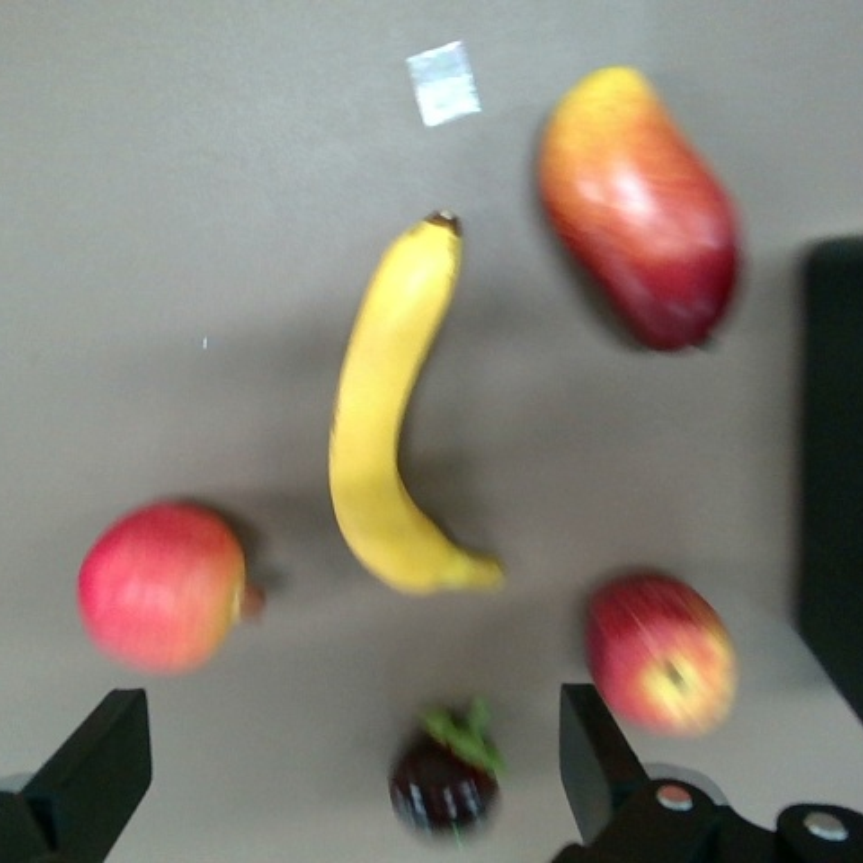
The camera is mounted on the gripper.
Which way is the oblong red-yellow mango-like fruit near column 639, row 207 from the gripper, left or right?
right
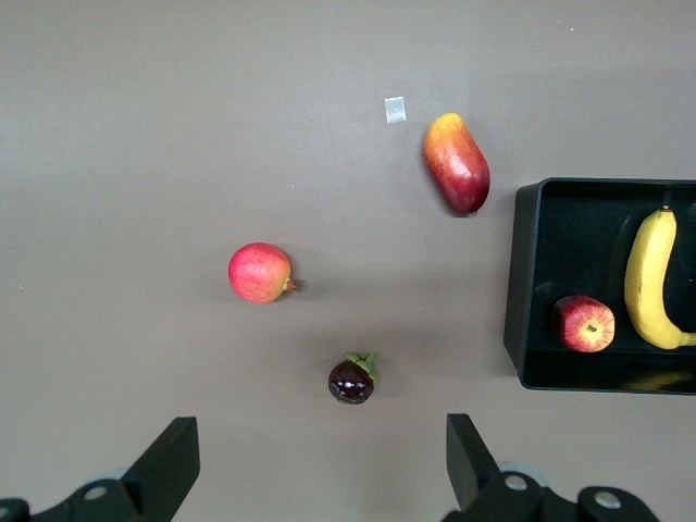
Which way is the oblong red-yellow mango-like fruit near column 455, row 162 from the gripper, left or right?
right
